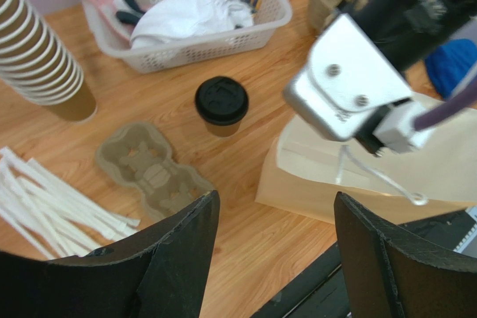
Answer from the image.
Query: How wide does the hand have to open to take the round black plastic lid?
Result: 84mm
